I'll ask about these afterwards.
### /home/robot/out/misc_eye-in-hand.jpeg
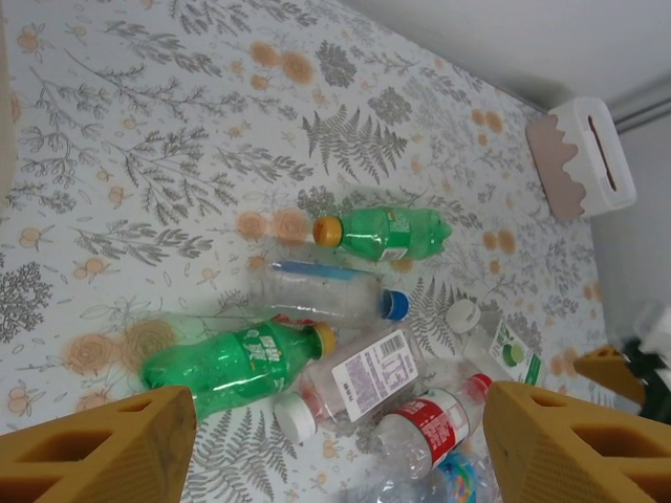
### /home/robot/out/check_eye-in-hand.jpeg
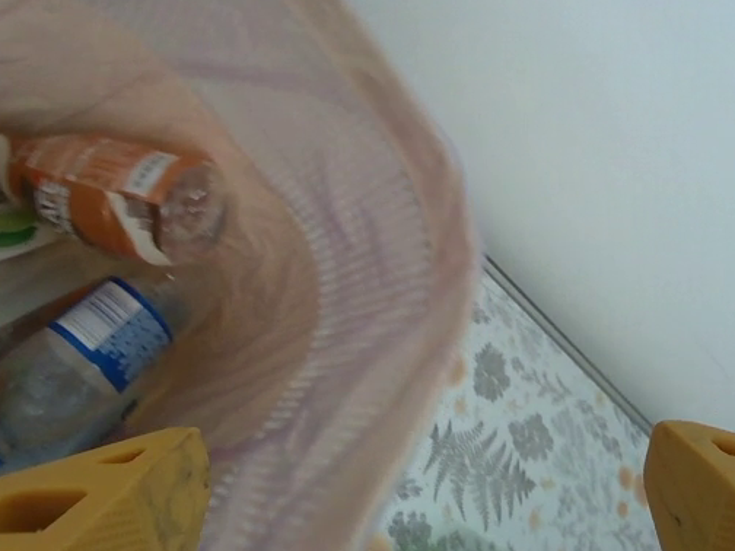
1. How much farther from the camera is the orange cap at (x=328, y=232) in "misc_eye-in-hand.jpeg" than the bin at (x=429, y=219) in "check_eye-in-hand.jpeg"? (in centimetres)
14.9
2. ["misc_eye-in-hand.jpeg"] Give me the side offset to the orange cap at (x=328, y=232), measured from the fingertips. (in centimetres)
0.7 left
